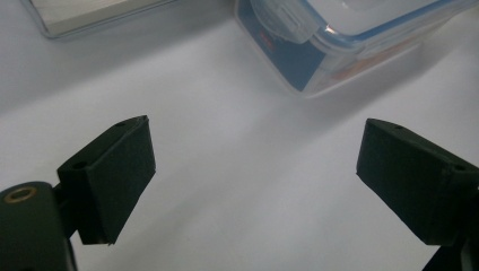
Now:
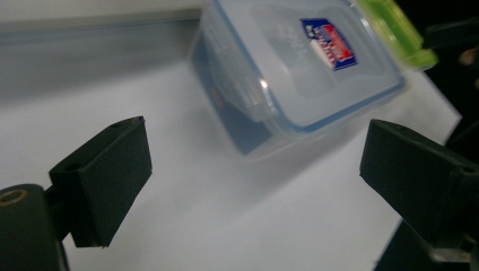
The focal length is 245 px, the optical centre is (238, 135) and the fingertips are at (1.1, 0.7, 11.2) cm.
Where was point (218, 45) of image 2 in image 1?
out of view
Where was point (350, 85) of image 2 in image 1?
out of view
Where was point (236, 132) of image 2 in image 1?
[289, 69]
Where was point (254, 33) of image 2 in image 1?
out of view
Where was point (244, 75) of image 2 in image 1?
[284, 1]
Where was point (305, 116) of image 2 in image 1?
[357, 26]
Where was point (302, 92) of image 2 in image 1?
[349, 3]
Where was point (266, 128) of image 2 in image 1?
[315, 47]
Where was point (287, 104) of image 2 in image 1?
[332, 16]
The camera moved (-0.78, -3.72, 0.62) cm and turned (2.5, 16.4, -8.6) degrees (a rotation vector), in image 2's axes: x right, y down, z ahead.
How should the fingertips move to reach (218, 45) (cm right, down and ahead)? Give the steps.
Same point in image 1: out of view, so can't triangulate
Depth by eye ≈ 15.9 cm
Right of the camera = (x - centre x) · depth / focal length = (218 - 238) · 15.9 / 245 = -1.3 cm
Down from the camera = (y - centre y) · depth / focal length = (45 - 135) · 15.9 / 245 = -5.8 cm
From the fingertips = (right, down, depth) - fingertips = (-1.3, -5.8, 15.9) - (1.1, 0.7, 11.2) = (-2.4, -6.5, 4.7) cm
Would closing now pinch that exact spot? no
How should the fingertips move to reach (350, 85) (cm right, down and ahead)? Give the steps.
Same point in image 1: out of view, so can't triangulate
Depth by eye ≈ 18.8 cm
Right of the camera = (x - centre x) · depth / focal length = (350 - 238) · 18.8 / 245 = 8.6 cm
Down from the camera = (y - centre y) · depth / focal length = (85 - 135) · 18.8 / 245 = -3.8 cm
From the fingertips = (right, down, depth) - fingertips = (8.6, -3.8, 18.8) - (1.1, 0.7, 11.2) = (7.5, -4.5, 7.6) cm
Would closing now pinch that exact spot? no
